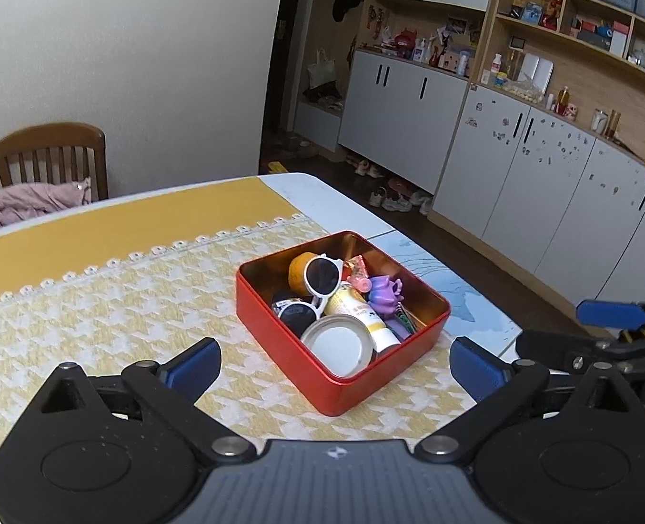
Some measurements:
Range to pixel (386, 367) (cm)?
34

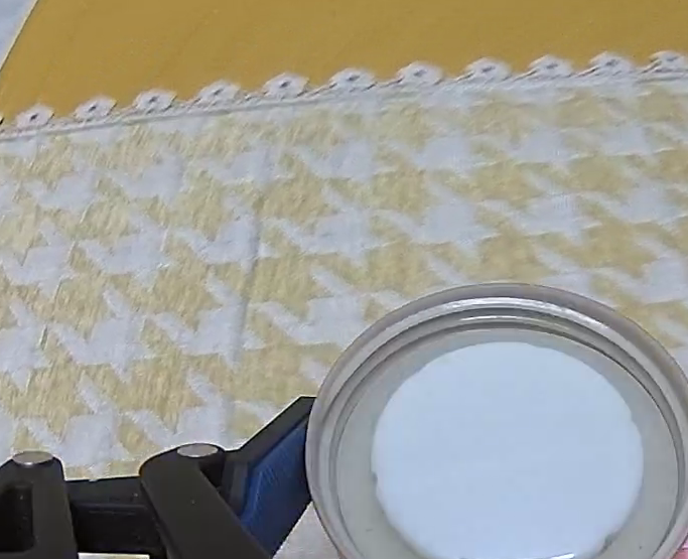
Range to the yellow houndstooth cloth near (415, 204) (cm)?
33

